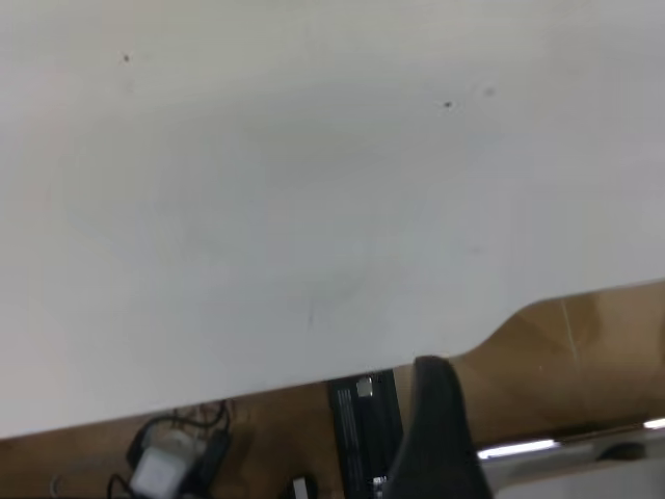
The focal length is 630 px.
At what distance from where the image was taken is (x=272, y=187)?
41.1 cm

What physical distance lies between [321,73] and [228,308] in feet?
0.54

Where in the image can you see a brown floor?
[582, 343]

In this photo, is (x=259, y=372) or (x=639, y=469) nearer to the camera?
(x=259, y=372)

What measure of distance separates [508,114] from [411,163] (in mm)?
70

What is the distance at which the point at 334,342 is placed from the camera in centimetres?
39.5

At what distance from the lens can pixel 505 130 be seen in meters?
0.41

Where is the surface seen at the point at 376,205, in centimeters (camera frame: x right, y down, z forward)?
(2.4, -3.3, 40.8)

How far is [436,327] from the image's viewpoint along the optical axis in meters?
0.40

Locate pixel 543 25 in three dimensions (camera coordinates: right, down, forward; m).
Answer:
(0.134, -0.152, 0.422)

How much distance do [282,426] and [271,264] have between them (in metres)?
0.81

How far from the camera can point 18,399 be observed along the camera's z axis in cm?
39.2

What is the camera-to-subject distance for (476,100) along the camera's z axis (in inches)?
16.41

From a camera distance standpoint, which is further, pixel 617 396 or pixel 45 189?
pixel 617 396

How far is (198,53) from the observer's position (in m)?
0.42

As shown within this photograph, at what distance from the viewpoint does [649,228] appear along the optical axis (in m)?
0.40

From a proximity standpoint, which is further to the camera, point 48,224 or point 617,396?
point 617,396

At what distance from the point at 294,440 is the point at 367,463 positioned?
0.14m
